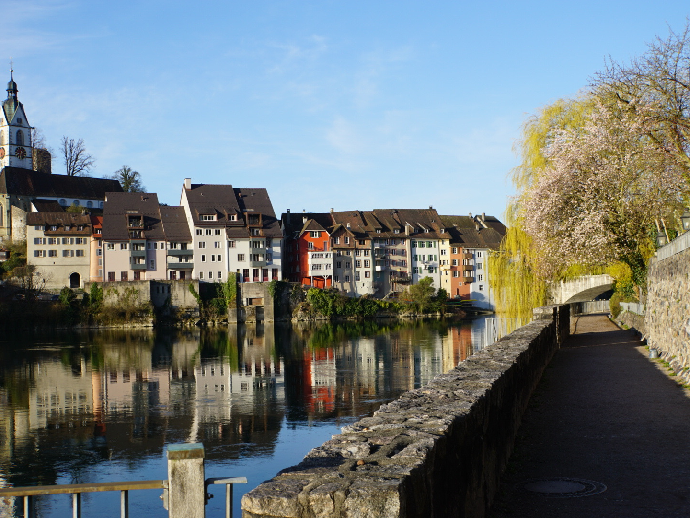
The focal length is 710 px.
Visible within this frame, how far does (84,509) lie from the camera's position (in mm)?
12845

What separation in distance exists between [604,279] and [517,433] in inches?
1534

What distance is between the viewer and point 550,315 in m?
23.0

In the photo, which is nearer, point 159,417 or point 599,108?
point 159,417

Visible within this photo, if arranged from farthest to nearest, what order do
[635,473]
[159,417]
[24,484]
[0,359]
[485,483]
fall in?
[0,359]
[159,417]
[24,484]
[635,473]
[485,483]

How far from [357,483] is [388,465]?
0.39 meters

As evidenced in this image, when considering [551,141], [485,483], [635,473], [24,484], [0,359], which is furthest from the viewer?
[0,359]

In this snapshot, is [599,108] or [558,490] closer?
[558,490]

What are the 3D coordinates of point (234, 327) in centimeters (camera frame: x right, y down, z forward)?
(-1168, 719, 7517)

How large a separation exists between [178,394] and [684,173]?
64.1 ft

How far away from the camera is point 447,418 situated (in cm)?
553

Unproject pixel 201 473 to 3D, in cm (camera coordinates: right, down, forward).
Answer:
(-91, 136, 453)

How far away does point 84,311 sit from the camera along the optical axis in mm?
78773

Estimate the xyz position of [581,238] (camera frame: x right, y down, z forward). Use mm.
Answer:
(8934, -768, 26997)

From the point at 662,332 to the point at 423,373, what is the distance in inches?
445

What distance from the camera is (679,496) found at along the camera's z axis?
6742mm

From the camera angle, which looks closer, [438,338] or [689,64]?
[689,64]

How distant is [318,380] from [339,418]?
8991mm

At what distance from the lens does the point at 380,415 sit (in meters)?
6.13

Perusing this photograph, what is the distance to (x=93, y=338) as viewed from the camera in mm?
63282

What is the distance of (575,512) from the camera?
6.32 metres

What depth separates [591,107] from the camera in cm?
3120

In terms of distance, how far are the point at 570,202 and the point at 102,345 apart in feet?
128
